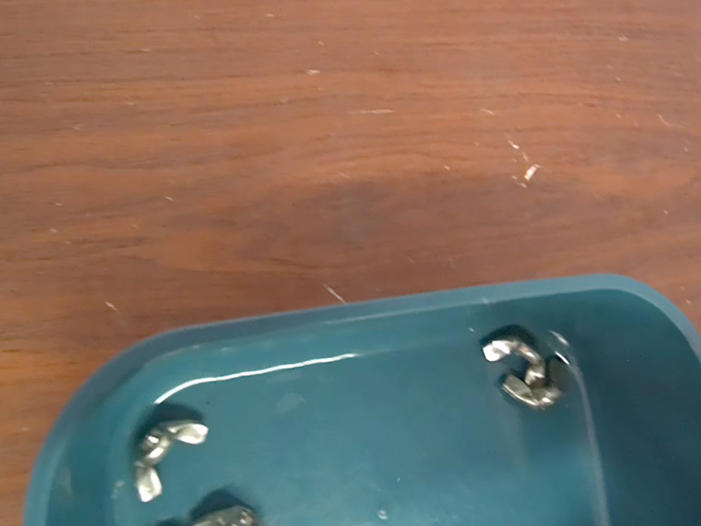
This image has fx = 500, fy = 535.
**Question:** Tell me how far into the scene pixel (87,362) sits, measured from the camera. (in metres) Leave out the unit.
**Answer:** 0.199

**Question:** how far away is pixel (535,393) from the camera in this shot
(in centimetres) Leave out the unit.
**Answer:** 24.8

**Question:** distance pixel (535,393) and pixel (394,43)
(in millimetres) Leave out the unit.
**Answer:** 179

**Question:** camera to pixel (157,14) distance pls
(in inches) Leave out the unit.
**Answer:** 9.0

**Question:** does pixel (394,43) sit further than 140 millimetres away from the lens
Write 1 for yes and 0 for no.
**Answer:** 1

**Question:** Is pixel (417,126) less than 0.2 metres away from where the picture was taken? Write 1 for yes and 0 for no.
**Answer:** 0

